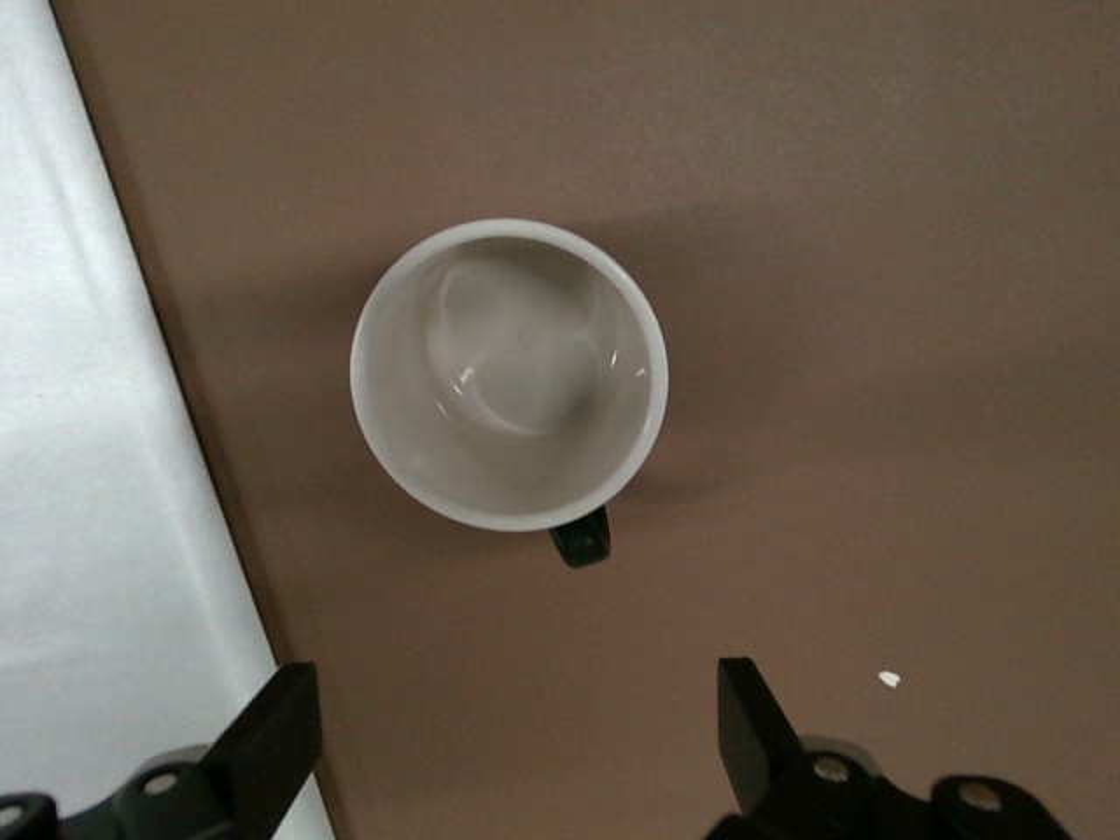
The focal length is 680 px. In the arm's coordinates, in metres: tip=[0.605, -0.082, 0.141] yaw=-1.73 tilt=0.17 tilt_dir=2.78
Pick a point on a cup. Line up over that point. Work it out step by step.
Cup: at (511, 366)
Where the gripper would land: (547, 469)
Offset right in the image ≈ -0.015 m
Offset up in the image ≈ 0.046 m
Image right, in the arm's axes = (cos(yaw), sin(yaw)) = (cos(-1.73), sin(-1.73)) = (-0.159, -0.987)
Image up, in the arm's axes = (-sin(yaw), cos(yaw)) = (0.987, -0.159)
Move = offset right · image right + offset up · image up = -0.015 · (-0.159, -0.987) + 0.046 · (0.987, -0.159) = (0.048, 0.007) m
Target = tip + move = (0.605, -0.082) + (0.048, 0.007) = (0.653, -0.075) m
Distance to move = √(0.048² + 0.007²) = 0.049 m
Already lined up (within 0.02 m)? 0.049 ≥ 0.02, so no
